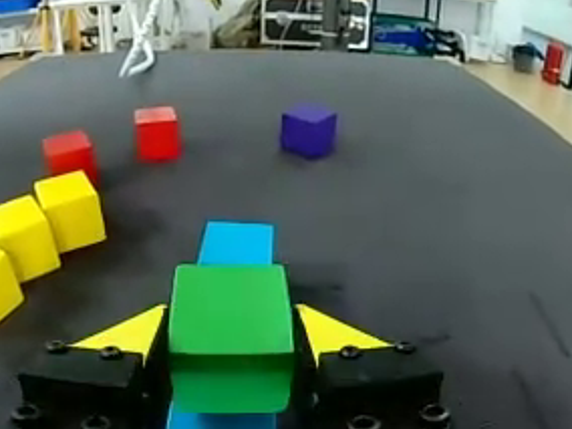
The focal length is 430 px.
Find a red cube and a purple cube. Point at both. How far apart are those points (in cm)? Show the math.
Red cube: pixel (156, 121), depth ≈ 29.8 cm
Purple cube: pixel (307, 135), depth ≈ 30.9 cm
Offset across the image ≈ 10.9 cm
Depth offset = 30.9 − 29.8 = 1.1 cm
Total distance = √(offset across the image² + depth offset²) = √(10.9² + 1.1²) = 11.0 cm
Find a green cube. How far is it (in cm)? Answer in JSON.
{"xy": [230, 311], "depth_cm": 9.6}
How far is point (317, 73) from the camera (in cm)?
51.7
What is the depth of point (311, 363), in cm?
8.0
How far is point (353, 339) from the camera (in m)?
0.085
